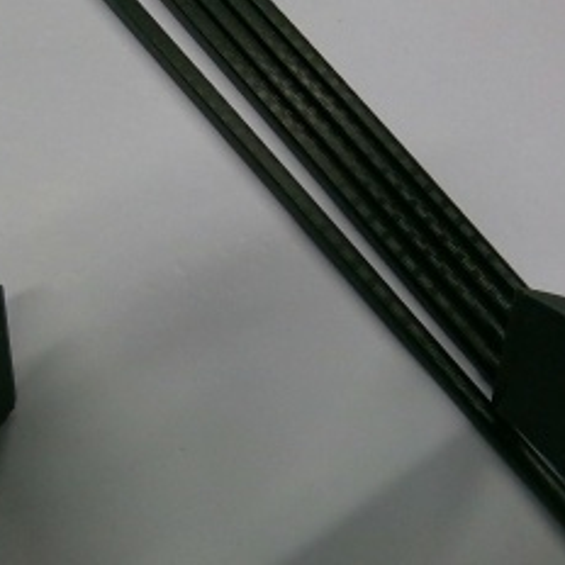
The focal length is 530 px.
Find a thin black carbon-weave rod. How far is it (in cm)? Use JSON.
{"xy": [295, 118], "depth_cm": 12.7}
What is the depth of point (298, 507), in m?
0.098
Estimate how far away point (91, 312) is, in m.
0.108
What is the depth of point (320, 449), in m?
0.102
